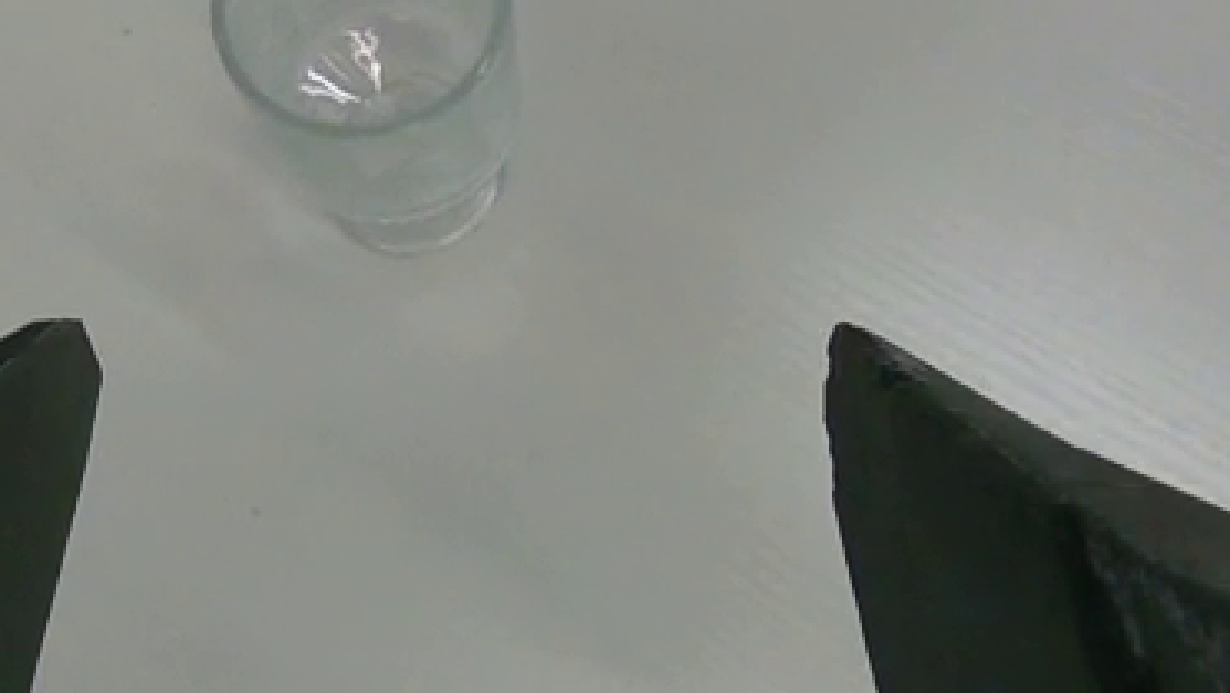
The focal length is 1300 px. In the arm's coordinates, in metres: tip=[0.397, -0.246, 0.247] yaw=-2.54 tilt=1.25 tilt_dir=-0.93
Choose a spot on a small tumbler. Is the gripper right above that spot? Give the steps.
Small tumbler: pixel (366, 34)
Spot straight below the gripper: (546, 568)
Offset right in the picture ≈ -0.041 m
Offset up in the picture ≈ 0.134 m
Picture right, in the arm's axes = (cos(yaw), sin(yaw)) = (cos(-2.54), sin(-2.54)) = (-0.824, -0.566)
Picture up, in the arm's axes = (-sin(yaw), cos(yaw)) = (0.566, -0.824)
Move = offset right * picture right + offset up * picture up = -0.041 * (-0.824, -0.566) + 0.134 * (0.566, -0.824) = (0.110, -0.087) m
Goal = tip + move = (0.397, -0.246) + (0.110, -0.087) = (0.507, -0.333) m
Length of the move = sqrt(0.110^2 + (-0.087)^2) = 0.140 m
Lined up (within 0.02 m)? 0.140 >= 0.02, so no
